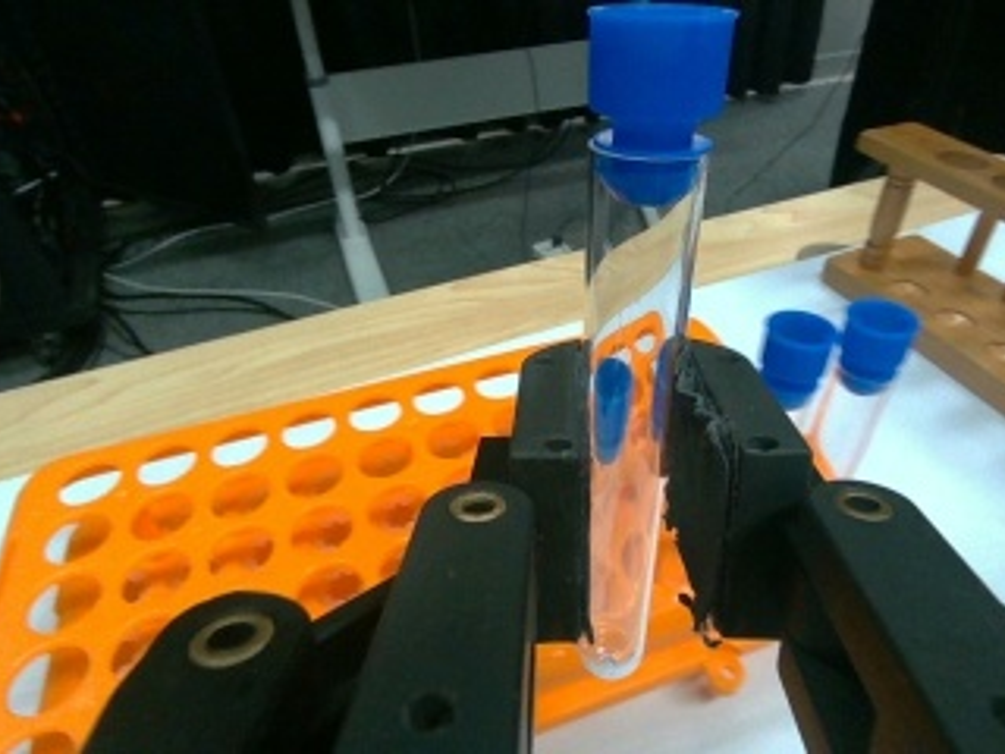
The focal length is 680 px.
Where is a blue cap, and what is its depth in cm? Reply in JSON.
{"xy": [880, 328], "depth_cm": 15.5}
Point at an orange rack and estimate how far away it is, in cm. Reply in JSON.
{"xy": [262, 501], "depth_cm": 21.6}
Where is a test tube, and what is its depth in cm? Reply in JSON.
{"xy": [661, 45], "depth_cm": 6.2}
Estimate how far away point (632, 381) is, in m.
0.080
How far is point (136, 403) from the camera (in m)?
0.344
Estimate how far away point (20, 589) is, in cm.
18.5
